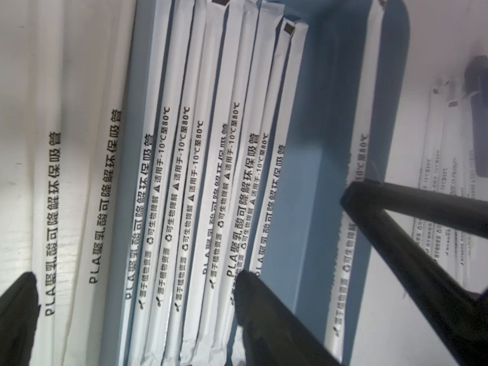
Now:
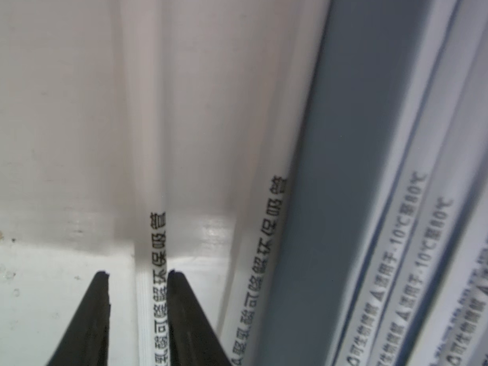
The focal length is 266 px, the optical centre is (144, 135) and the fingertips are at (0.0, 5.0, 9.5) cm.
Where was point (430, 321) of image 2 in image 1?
[203, 199]
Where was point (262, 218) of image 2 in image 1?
[107, 140]
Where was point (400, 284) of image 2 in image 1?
[187, 177]
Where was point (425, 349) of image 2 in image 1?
[204, 219]
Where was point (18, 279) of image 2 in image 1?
out of view
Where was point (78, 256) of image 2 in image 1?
out of view
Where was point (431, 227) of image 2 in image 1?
[196, 139]
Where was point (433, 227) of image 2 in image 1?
[197, 138]
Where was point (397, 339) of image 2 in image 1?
[190, 215]
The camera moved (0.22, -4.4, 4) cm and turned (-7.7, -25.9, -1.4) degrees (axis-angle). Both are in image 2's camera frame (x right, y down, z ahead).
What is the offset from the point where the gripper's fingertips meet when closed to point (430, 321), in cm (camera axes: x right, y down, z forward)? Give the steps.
Same point in image 1: (203, 199)
Lens distortion: small
With the camera's turn undone = (203, 199) rotated by (7.7, 25.9, 1.4) degrees = (349, 176)
Shift in y = 176 - 321 = -145 px
Pixels from centre = 176 - 135 = 41 px
Depth = (focal length * move down - pixels from centre * move ahead) / shift = (266 * (-4.4) - 41 * 4) / (-145) = (-1170.4 - 164) / (-145) = -1334.4 / (-145) = 9.2 cm
Right of the camera: about 9.9 cm
Down from the camera: about 6.0 cm
Offset = (right, down, depth) - fingertips = (9.9, 6.0, 9.2) - (0.0, 5.0, 9.5) = (9.9, 1.0, -0.3) cm
Would closing now pinch that exact spot? no
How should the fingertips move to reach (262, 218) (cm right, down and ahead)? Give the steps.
Same point in image 1: (107, 140)
Lens distortion: small
With the camera's turn undone = (107, 140) rotated by (7.7, 25.9, 1.4) degrees = (231, 104)
Shift in y = 104 - 218 = -114 px
Pixels from centre = 104 - 135 = -31 px
Depth = (focal length * move down - pixels from centre * move ahead) / shift = (266 * (-4.4) - (-31) * 4) / (-114) = (-1170.4 - (-124)) / (-114) = -1046.4 / (-114) = 9.2 cm
Right of the camera: about 4.1 cm
Down from the camera: about 2.7 cm
Offset = (right, down, depth) - fingertips = (4.1, 2.7, 9.2) - (0.0, 5.0, 9.5) = (4.1, -2.3, -0.3) cm
Would closing now pinch that exact spot? no
